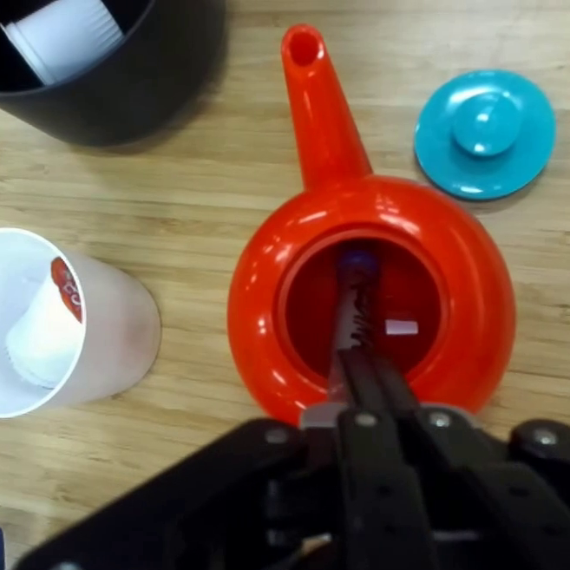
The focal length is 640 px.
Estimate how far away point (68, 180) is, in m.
0.333
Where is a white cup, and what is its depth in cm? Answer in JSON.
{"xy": [45, 337], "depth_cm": 27.0}
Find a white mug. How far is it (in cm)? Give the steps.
Pixel: (116, 326)
Endpoints: (0, 418), (71, 252)
Size in pixels = √((71 - 0)² + (418 - 252)²) = 181 px
True size ≈ 6.8 cm
Depth = focal length · true size / size in pixels = 640 · 6.8 / 181 = 24.0 cm
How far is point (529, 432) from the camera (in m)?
0.121
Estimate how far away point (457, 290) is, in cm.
20.3
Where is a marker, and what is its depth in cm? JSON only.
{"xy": [352, 303], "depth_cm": 21.4}
